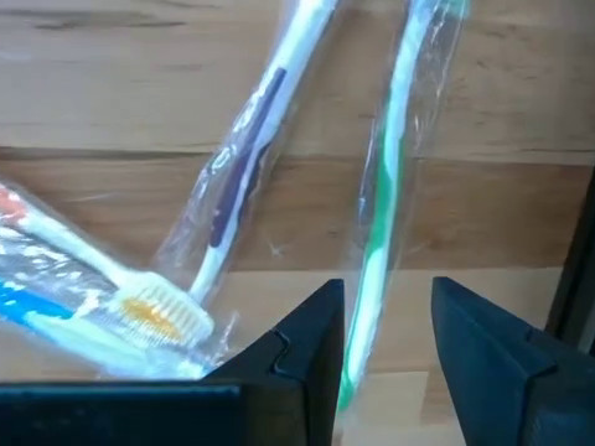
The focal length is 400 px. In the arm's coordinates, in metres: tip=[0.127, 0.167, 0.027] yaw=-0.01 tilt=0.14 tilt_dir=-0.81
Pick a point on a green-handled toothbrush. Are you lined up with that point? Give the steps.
Green-handled toothbrush: at (374, 223)
Going straight down, the gripper lands at: (375, 225)
Offset right in the picture ≈ 0.000 m
Offset up in the picture ≈ 0.000 m
Picture right, in the arm's axes = (cos(yaw), sin(yaw)) = (cos(-0.01), sin(-0.01)) = (1.000, -0.010)
Picture up, in the arm's axes = (-sin(yaw), cos(yaw)) = (0.010, 1.000)
Move = offset right × picture right + offset up × picture up = 0.000 × (1.000, -0.010) + 0.000 × (0.010, 1.000) = (0.000, 0.000) m
New position = tip + move = (0.127, 0.167) + (0.000, 0.000) = (0.127, 0.167) m
Length of the move = √(0.000² + 0.000²) = 0.000 m
Lined up (within 0.02 m)? 0.000 < 0.02, so yes
